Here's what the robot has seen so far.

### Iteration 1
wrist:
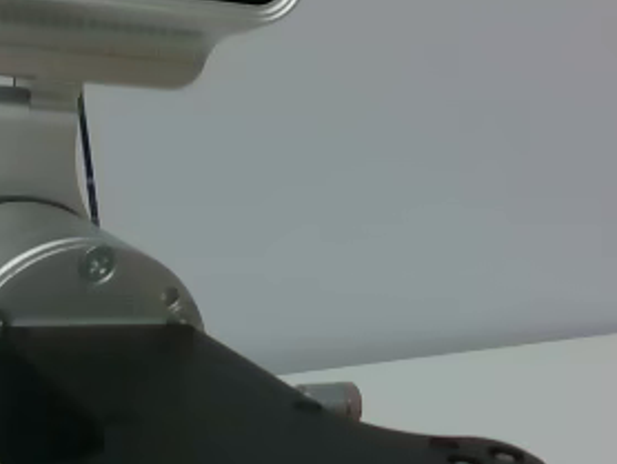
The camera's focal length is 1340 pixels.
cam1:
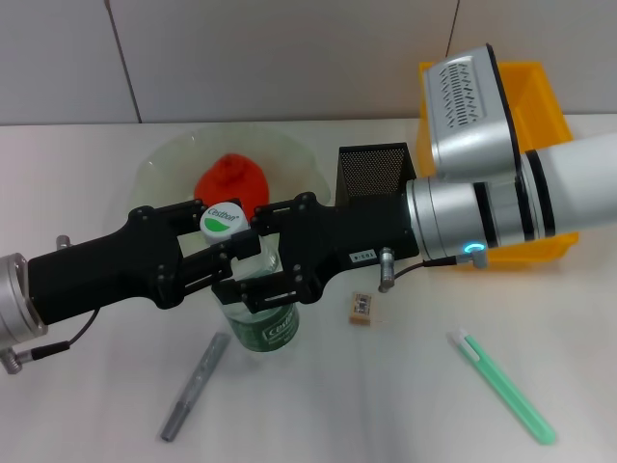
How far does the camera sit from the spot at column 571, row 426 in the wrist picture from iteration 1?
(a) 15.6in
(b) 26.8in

(b) 26.8in


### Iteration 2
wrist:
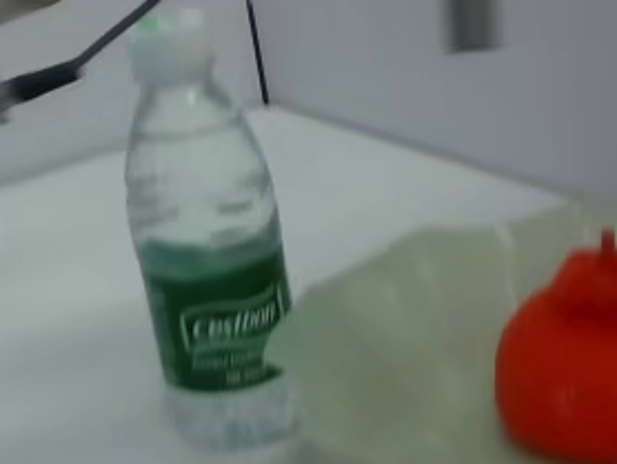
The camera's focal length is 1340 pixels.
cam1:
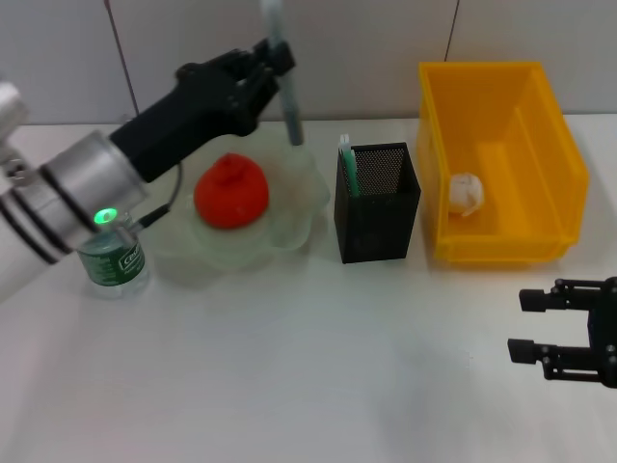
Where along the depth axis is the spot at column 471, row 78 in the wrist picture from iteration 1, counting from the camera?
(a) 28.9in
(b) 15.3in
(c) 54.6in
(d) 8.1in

(a) 28.9in

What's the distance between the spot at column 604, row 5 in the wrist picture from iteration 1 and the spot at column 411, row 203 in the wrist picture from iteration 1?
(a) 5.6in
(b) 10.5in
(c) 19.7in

(a) 5.6in

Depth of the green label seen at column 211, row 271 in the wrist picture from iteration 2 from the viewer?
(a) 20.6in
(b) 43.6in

(a) 20.6in

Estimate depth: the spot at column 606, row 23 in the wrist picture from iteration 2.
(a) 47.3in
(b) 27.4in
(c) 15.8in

(b) 27.4in

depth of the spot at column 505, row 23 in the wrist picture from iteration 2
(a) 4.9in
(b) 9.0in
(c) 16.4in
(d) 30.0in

(d) 30.0in

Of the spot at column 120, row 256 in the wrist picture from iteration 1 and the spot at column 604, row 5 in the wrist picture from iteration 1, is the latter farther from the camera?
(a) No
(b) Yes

(b) Yes

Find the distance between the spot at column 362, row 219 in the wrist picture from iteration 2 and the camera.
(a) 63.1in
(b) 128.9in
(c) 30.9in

(c) 30.9in

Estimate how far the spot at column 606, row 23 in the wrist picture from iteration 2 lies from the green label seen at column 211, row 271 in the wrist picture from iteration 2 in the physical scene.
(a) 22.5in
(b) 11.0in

(b) 11.0in

